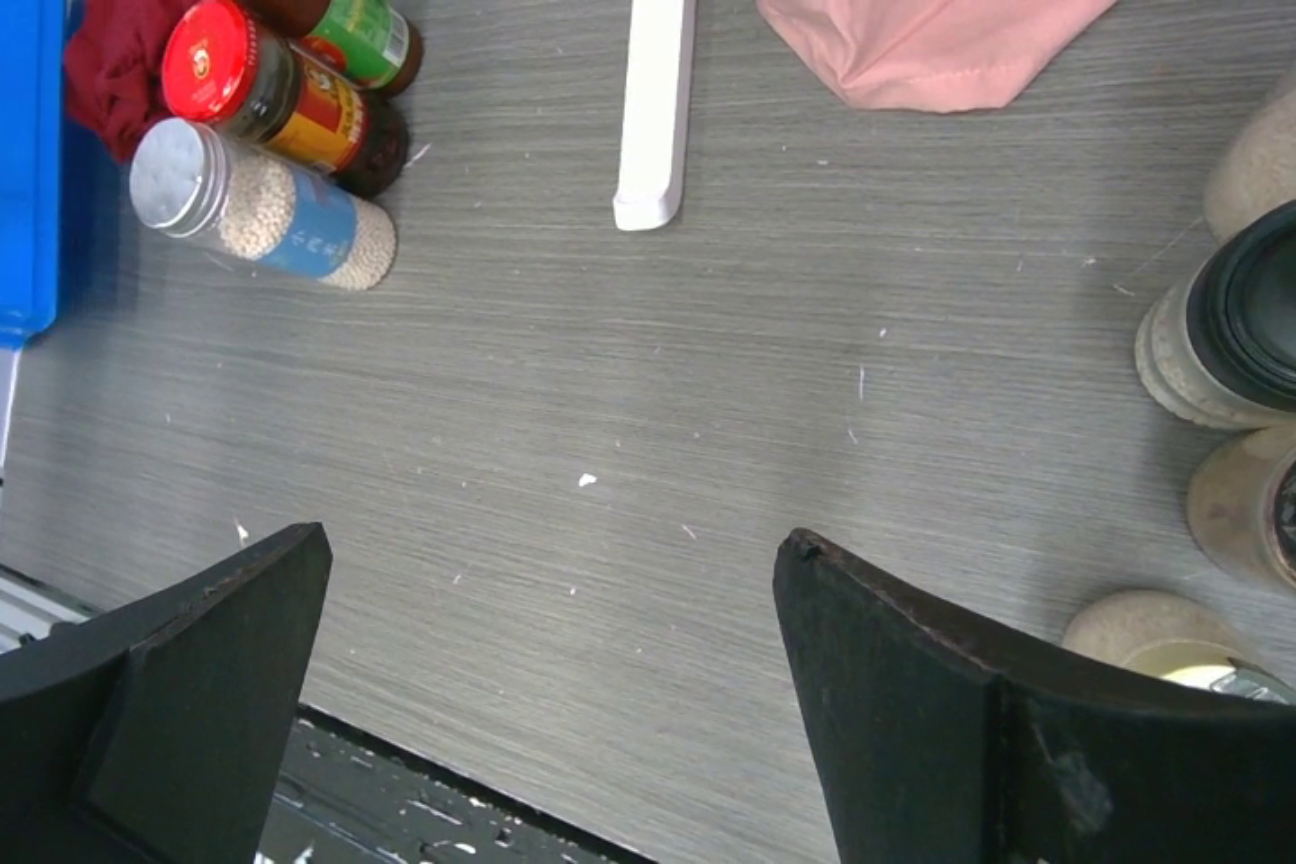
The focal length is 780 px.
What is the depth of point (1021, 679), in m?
0.072
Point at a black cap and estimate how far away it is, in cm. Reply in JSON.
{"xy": [1260, 297], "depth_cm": 22.2}
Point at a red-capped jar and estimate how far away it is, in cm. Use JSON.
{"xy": [242, 85], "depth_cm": 39.3}
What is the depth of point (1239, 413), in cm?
25.9
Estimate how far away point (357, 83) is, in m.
0.488
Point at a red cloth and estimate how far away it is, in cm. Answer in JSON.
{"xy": [116, 103], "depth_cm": 55.3}
